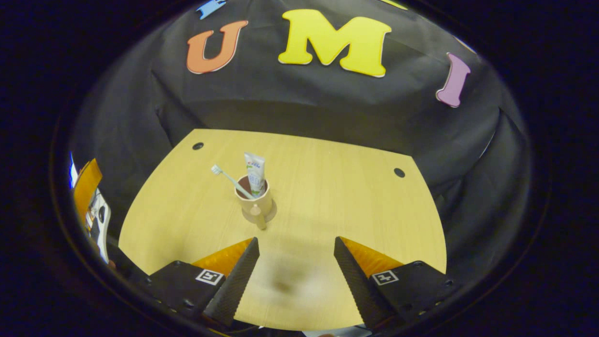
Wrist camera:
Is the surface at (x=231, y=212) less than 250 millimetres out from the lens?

no

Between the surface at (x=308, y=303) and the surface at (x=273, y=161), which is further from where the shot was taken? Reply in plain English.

It's the surface at (x=273, y=161).

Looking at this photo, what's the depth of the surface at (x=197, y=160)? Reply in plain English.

531 millimetres from the camera.

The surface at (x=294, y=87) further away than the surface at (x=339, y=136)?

no

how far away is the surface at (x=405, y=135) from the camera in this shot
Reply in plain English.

Depth: 528 millimetres.

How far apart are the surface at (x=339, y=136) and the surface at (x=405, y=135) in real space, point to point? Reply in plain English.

The distance is about 280 millimetres.

